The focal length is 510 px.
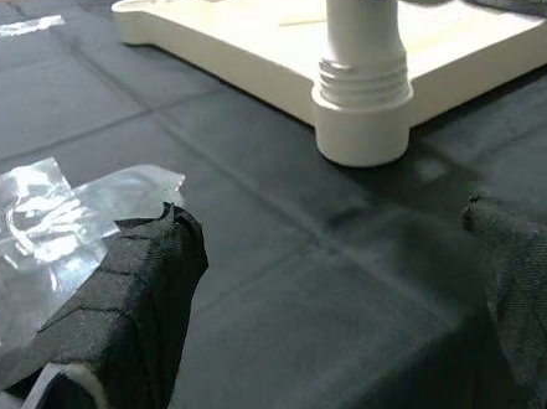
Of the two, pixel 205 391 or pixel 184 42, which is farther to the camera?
pixel 184 42

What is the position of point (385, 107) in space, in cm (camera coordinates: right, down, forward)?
(5.7, -4.9, 25.1)

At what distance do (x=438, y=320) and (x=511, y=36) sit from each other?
0.222 metres

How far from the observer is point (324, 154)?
279 mm

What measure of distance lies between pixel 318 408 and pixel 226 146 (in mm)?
184

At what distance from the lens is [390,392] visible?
16.0 centimetres

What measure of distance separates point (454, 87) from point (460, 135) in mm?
36

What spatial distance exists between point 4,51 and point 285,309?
0.506m

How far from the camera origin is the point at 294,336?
0.590 ft

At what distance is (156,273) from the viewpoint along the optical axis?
0.080 m

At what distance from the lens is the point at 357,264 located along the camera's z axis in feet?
0.676

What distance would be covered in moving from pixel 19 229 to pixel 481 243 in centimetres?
22.9

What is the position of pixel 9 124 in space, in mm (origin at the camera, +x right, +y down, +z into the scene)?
(-192, -59, 376)

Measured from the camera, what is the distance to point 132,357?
71mm

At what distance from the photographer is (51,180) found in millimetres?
297

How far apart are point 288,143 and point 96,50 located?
31.1 centimetres

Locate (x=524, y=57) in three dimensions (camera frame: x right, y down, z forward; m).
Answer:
(0.169, -0.099, 0.324)

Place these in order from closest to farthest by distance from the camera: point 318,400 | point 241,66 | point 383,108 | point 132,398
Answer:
point 132,398
point 318,400
point 383,108
point 241,66

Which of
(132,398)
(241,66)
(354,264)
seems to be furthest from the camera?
(241,66)

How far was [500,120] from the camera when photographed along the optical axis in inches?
11.43

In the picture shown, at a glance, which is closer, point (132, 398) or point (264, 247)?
point (132, 398)

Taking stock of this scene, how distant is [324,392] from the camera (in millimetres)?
160

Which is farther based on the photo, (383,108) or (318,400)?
(383,108)
